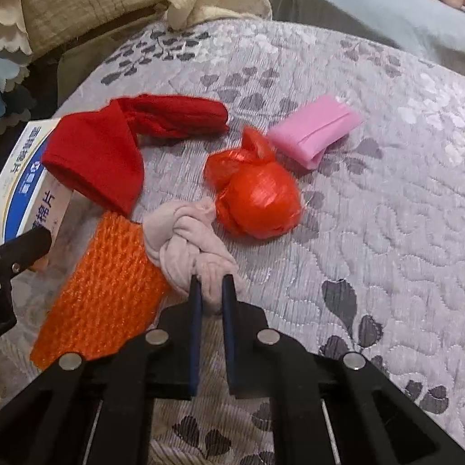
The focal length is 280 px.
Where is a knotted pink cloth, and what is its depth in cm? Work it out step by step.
Pixel: (191, 241)
Endpoints: (160, 269), (224, 244)
Size in the image = √((224 - 160)² + (269 - 244)²) = 69 px
Actual size ≈ 3.5 cm
Depth = focal length · actual size / size in the image = 280 · 3.5 / 69 = 14.2 cm
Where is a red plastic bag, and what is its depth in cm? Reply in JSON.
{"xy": [255, 196], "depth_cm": 16.0}
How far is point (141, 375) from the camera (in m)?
0.06
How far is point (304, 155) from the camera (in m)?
0.18
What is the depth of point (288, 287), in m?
0.17
